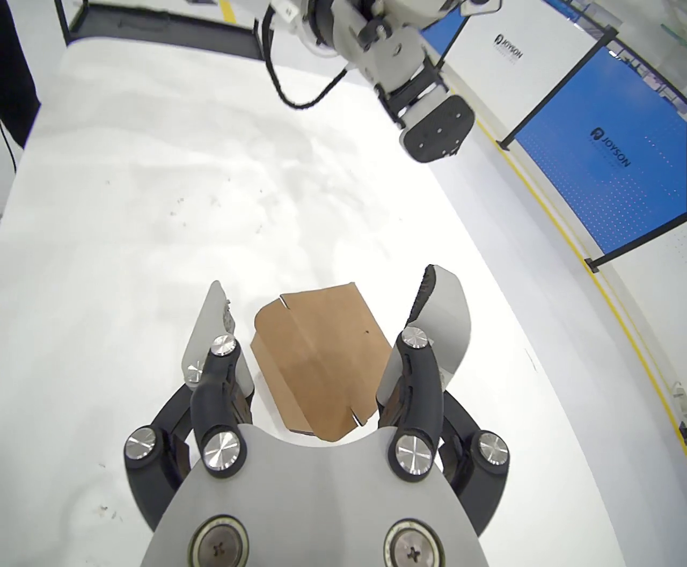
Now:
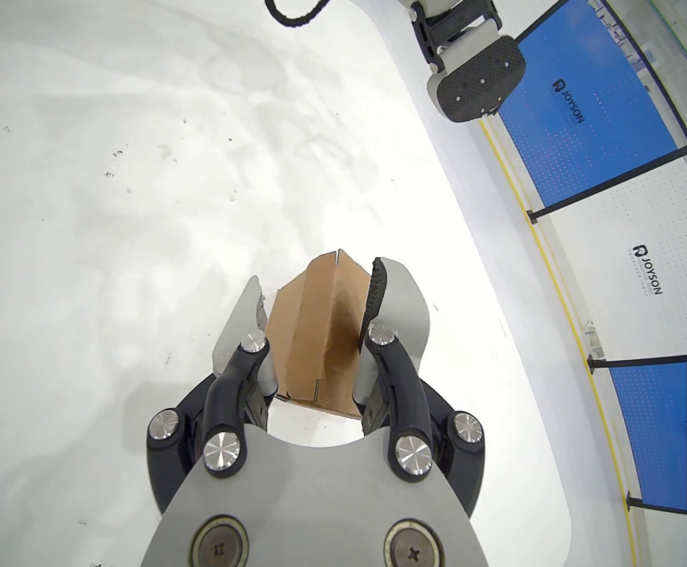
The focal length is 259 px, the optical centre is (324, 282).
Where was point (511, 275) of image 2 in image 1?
[573, 329]
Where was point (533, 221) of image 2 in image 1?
[594, 270]
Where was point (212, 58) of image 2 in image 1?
[255, 138]
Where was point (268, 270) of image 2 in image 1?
[280, 288]
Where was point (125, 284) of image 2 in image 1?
[171, 290]
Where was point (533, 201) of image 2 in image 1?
[590, 248]
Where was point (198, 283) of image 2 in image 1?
[223, 294]
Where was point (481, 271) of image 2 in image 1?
[501, 304]
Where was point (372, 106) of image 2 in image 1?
[384, 163]
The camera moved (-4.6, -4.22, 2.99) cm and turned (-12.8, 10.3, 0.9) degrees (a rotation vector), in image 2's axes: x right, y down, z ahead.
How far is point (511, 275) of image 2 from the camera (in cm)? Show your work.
Same point in image 1: (573, 329)
Lens distortion: too large to triangulate
Depth ≈ 171.4 cm
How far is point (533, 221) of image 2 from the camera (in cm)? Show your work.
Same point in image 1: (594, 270)
Lens distortion: too large to triangulate
Depth ≈ 210.7 cm
